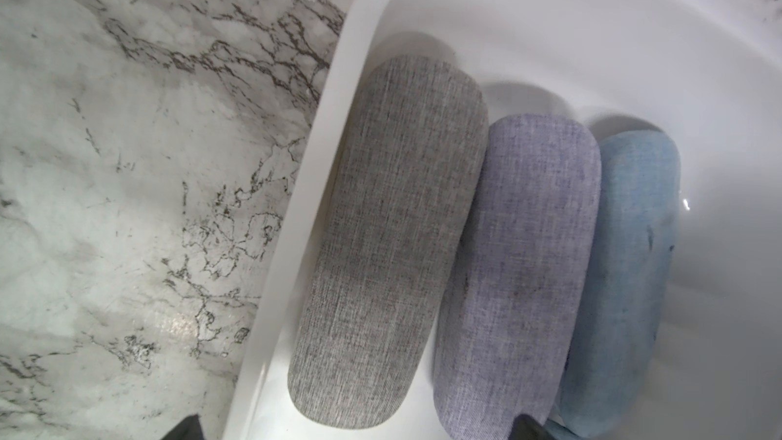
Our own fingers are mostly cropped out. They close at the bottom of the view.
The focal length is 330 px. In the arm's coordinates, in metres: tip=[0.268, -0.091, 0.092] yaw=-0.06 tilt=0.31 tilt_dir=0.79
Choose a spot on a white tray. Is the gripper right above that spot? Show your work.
White tray: pixel (601, 26)
Spot straight below the gripper: (325, 344)
Gap right in the picture: about 0.096 m
Gap up in the picture: about 0.113 m
Picture right, in the arm's axes = (cos(yaw), sin(yaw)) = (cos(-0.06), sin(-0.06)) = (0.998, -0.060)
Picture up, in the arm's axes = (-sin(yaw), cos(yaw)) = (0.060, 0.998)
Move = gap right * picture right + gap up * picture up = 0.096 * (0.998, -0.060) + 0.113 * (0.060, 0.998) = (0.103, 0.107) m
Target = tip + move = (0.268, -0.091) + (0.103, 0.107) = (0.371, 0.016) m
Length of the move = sqrt(0.103^2 + 0.107^2) = 0.149 m
Lined up (within 0.02 m)? 0.149 >= 0.02, so no
